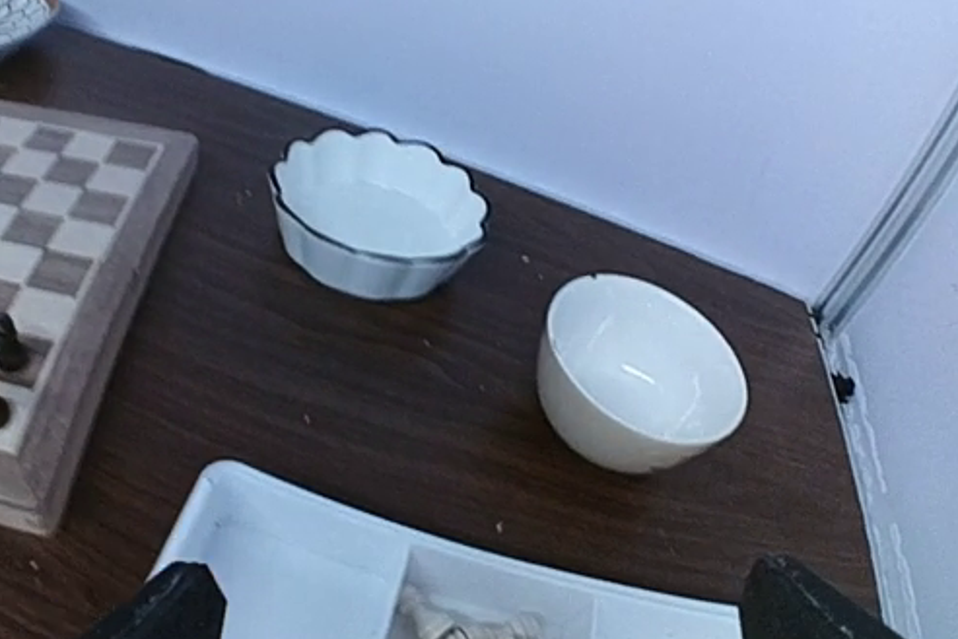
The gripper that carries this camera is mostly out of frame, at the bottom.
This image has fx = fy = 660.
[request] Are my finger tips less than 10cm off from the small white bowl seen at x=642, y=385?
[reply] no
[request] Estimate how much forward motion is left before the fingertips come level with the board seen at x=32, y=212. (in cm)
[reply] ~23.6cm
[request] distance from camera to the white tray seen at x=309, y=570? (in cm)
[reply] ~24.8cm
[request] What's the horizontal offset of the white tray from the tool tip in this view? (in cm)
[reply] 6.9cm left
